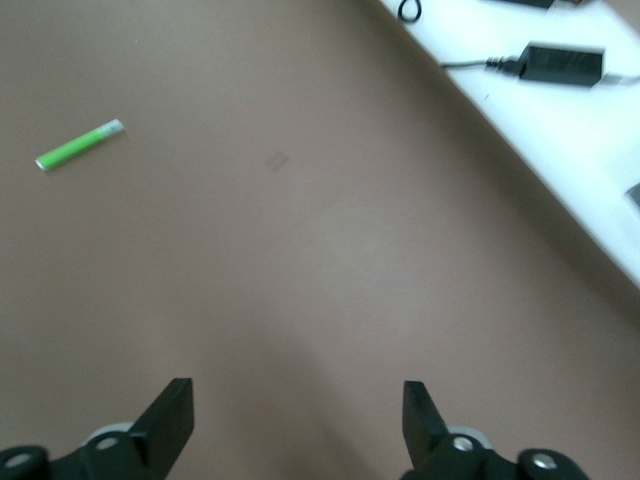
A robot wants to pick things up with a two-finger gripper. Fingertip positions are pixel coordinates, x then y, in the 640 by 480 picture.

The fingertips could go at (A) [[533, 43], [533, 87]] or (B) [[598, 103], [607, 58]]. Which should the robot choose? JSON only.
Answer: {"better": "A", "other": "slips"}

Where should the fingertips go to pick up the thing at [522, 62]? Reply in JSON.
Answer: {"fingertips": [[545, 93], [548, 41]]}

